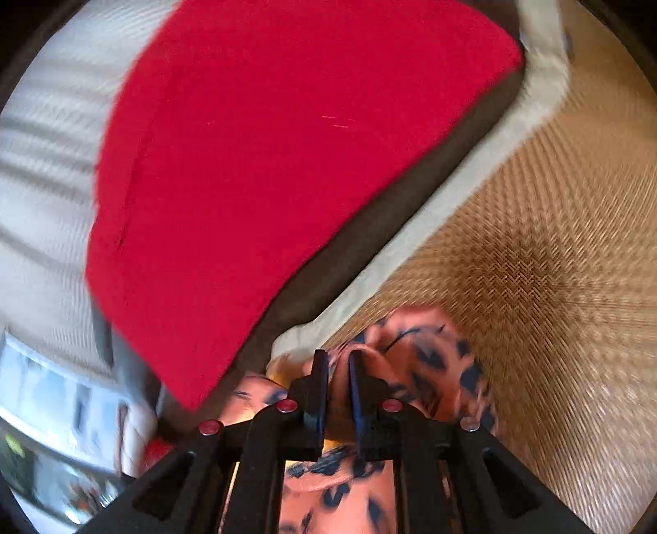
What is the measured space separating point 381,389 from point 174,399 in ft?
2.081

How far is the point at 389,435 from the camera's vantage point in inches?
2.70

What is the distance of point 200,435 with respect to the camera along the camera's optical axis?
0.206 ft

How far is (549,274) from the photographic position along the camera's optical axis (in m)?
0.148

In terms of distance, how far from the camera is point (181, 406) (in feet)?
1.641

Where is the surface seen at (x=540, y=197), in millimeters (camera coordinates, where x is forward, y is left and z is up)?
(162, -191, 82)

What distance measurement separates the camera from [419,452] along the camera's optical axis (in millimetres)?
54

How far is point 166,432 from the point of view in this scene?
57.9 cm

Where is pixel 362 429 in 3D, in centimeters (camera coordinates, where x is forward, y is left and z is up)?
(7.2, -1.0, -4.6)

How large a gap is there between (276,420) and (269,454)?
0.015m

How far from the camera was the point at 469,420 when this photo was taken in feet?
0.218

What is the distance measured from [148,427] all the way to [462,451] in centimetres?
87.8

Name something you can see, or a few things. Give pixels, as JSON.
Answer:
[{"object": "red cushion", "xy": [267, 164]}, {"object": "woven mat", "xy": [554, 288]}]

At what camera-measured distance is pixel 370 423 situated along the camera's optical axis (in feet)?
0.241
